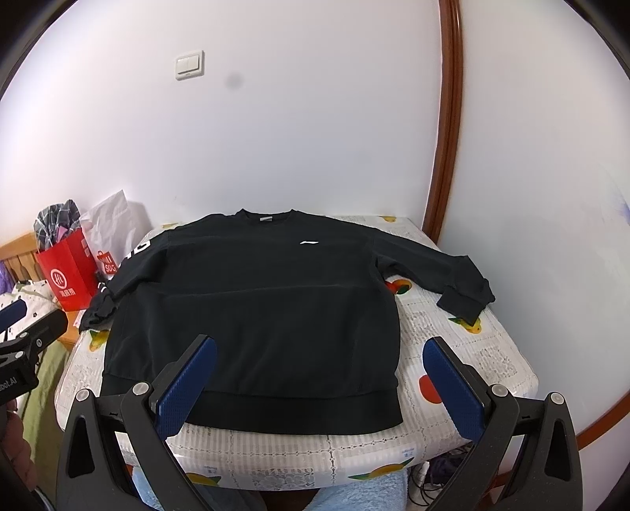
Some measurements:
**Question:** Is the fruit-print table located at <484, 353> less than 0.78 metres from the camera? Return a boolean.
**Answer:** True

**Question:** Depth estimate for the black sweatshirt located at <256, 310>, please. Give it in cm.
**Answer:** 40.9 centimetres

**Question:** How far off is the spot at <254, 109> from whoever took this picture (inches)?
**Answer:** 22.3 inches

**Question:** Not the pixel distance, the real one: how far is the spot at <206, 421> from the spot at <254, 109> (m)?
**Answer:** 0.724 metres

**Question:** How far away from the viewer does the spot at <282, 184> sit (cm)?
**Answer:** 71.5 centimetres

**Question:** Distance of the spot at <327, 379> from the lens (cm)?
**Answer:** 31.5 centimetres

